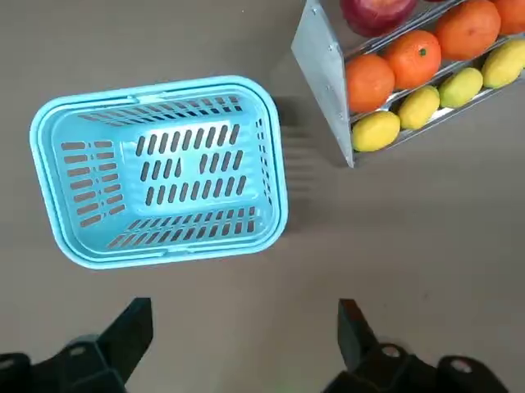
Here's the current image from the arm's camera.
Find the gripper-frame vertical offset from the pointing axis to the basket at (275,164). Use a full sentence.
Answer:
For the arm to point straight at the basket at (275,164), its up/down shift in gripper coordinates is 2.6in up.
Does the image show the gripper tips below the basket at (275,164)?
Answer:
Yes.
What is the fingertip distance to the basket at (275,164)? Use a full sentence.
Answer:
The distance separating the basket at (275,164) from the fingertips is 11.0in.
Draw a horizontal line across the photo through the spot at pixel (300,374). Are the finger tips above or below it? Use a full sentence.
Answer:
The finger tips appear above the spot at pixel (300,374) in the photo.
